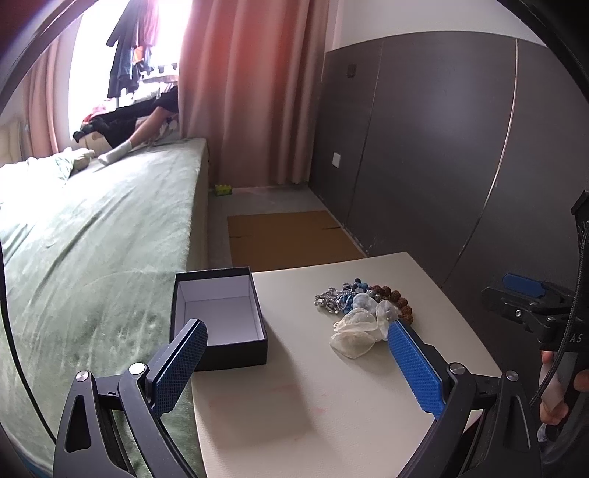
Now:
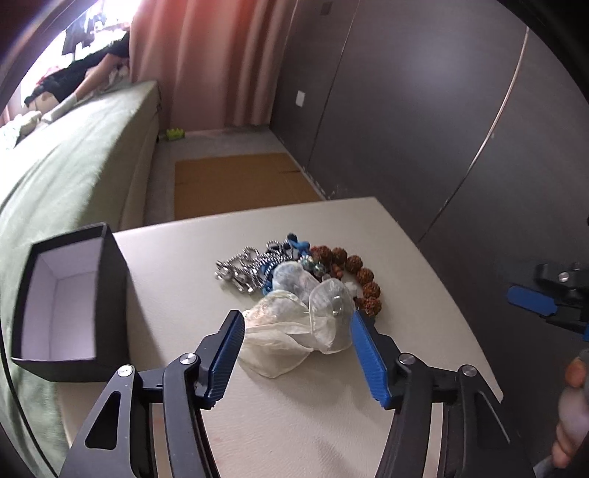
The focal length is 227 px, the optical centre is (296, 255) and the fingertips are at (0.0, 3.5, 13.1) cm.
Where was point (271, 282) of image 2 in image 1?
[350, 305]
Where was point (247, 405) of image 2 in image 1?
[340, 374]
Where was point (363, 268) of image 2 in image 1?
[401, 298]
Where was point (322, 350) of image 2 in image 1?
[382, 339]
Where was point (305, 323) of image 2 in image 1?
[373, 324]
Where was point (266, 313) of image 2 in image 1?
[350, 321]
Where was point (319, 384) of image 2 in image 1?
[380, 362]
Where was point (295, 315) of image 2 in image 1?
[367, 320]
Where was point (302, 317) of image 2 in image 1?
[371, 321]
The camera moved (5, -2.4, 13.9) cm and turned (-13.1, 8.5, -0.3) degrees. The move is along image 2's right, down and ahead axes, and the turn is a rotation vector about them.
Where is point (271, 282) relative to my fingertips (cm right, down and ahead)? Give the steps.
In image 1: (350, 305)
Lens distortion: too large to triangulate
Depth by eye: about 19.2 cm
Right of the camera = (x - centre x) * depth / focal length = (271 - 296) * 19.2 / 227 = -2.1 cm
Down from the camera = (y - centre y) * depth / focal length = (282 - 255) * 19.2 / 227 = 2.3 cm
Offset = (right, down, depth) - fingertips = (-2.1, 2.3, 19.2) - (0.0, 3.5, 13.1) = (-2.1, -1.2, 6.1) cm
Between the fingers? no
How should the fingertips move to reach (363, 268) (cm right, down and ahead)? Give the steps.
In image 1: (401, 298)
Lens distortion: too large to triangulate
Depth by eye: about 22.1 cm
Right of the camera: about 6.8 cm
Down from the camera: about 1.3 cm
Offset = (right, down, depth) - fingertips = (6.8, 1.3, 22.1) - (0.0, 3.5, 13.1) = (6.8, -2.2, 9.0) cm
Between the fingers? no
